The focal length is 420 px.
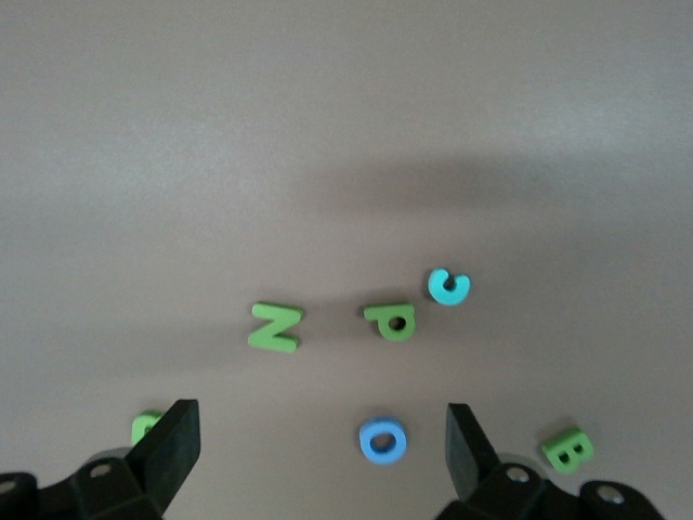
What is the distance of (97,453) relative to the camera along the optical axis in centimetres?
29.5

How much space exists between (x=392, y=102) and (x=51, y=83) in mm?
202

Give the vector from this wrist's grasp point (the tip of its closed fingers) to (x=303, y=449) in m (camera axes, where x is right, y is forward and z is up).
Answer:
(-0.023, 0.136, -0.070)

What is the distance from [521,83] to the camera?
0.25 meters

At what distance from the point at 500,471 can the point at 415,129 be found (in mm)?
201

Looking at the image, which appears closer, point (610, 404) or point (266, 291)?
point (266, 291)

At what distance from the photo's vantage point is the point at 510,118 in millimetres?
255

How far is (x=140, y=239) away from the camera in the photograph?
0.872ft

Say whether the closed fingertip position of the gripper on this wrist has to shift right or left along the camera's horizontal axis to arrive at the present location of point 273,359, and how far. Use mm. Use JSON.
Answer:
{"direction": "left", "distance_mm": 42}

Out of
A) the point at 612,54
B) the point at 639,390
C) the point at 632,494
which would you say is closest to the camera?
the point at 632,494

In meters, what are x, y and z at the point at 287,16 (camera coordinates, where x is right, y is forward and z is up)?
(-0.036, 0.240, 0.143)

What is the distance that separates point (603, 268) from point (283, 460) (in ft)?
0.85

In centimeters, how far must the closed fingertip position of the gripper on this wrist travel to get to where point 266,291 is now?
12.7

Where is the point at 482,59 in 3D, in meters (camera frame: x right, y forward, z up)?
(0.079, 0.248, 0.122)

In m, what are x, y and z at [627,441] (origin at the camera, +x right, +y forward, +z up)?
(0.203, 0.304, -0.129)

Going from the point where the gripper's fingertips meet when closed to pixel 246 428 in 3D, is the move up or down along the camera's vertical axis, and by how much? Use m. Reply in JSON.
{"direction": "down", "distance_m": 0.053}

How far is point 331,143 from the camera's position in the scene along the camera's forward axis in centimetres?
25.6

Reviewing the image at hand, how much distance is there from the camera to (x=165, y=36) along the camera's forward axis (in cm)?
24.1

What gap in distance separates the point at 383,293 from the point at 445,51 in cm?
15.2

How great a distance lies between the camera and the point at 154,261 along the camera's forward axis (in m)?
0.27

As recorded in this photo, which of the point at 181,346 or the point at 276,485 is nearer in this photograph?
the point at 181,346

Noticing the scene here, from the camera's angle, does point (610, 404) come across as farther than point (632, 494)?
Yes

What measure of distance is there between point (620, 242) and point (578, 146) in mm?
70

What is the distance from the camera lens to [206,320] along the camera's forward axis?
27.8cm

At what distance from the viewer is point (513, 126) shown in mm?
256

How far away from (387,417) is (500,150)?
0.19 meters

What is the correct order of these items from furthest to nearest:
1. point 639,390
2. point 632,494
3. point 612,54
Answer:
1. point 639,390
2. point 612,54
3. point 632,494
